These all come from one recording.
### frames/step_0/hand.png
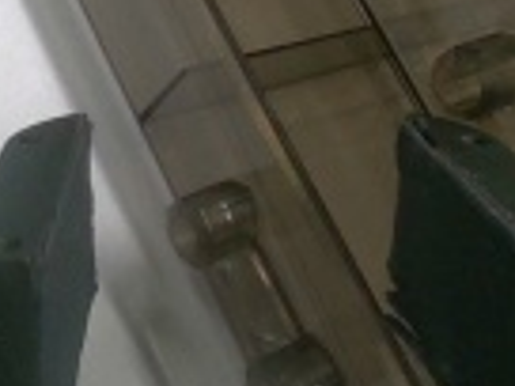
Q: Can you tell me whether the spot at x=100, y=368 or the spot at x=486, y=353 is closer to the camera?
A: spot at x=486, y=353
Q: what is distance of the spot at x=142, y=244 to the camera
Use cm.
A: 13.5
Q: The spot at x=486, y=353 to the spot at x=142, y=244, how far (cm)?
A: 6.8
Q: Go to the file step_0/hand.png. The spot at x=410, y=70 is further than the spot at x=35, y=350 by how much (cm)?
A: 5.5
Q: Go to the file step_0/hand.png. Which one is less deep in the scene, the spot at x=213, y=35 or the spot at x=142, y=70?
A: spot at x=213, y=35
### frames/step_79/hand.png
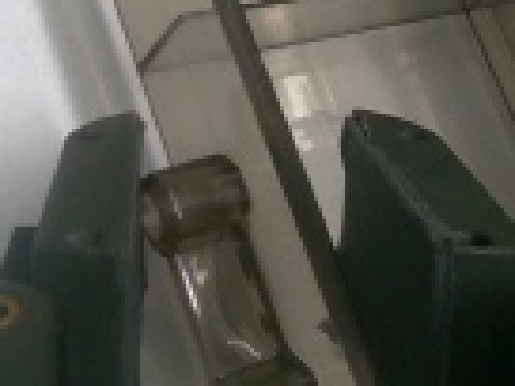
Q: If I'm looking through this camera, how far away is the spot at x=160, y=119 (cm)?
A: 11.0
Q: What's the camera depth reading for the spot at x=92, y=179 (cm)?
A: 8.1
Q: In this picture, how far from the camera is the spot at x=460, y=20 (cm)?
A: 15.2
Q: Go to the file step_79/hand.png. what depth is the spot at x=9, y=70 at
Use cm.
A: 11.8
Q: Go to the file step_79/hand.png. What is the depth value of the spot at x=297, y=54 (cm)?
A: 13.0
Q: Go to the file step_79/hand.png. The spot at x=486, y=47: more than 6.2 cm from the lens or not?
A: Yep
